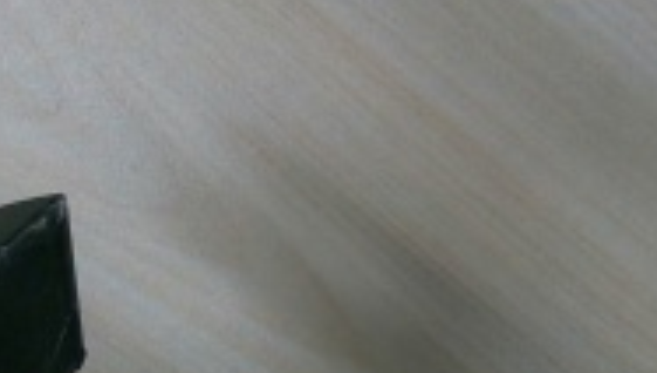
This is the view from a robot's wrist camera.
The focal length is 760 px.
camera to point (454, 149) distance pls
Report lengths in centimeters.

roughly 15 centimeters

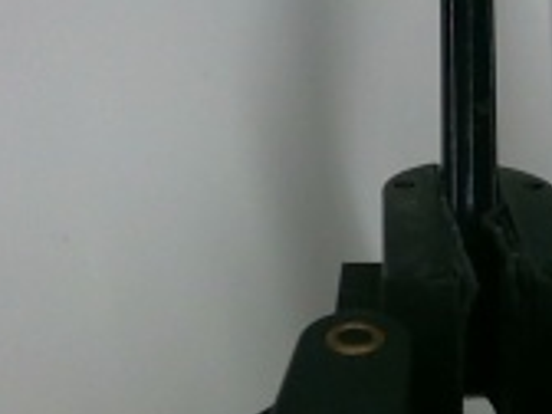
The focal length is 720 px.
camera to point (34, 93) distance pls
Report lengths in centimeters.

roughly 14 centimeters

